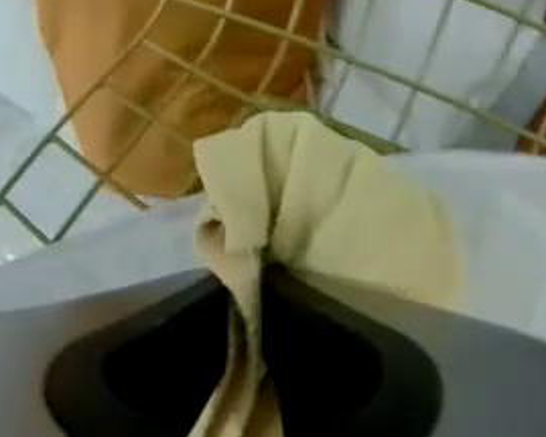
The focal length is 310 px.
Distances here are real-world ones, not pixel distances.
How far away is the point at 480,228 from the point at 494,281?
0.078 ft

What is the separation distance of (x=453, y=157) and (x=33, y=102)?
0.595 meters

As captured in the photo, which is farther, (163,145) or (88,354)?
(163,145)

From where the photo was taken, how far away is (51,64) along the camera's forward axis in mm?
334

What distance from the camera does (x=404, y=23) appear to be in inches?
12.31

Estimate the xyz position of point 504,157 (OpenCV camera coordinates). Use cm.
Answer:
(11.9, -2.4, 13.6)

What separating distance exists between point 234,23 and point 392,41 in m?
0.214

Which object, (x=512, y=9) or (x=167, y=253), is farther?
(x=512, y=9)

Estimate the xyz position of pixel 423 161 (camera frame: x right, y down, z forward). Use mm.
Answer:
(70, -24, 134)

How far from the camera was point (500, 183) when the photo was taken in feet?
0.432

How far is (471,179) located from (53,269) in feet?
0.650

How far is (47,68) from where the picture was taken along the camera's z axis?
1.139 feet

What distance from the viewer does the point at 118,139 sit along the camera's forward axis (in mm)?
380

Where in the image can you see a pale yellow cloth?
(319, 204)

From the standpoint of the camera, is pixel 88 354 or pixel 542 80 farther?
pixel 542 80

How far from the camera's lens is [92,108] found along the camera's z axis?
348 mm

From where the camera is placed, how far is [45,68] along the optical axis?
34.8 centimetres

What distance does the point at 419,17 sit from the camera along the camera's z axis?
0.298 meters
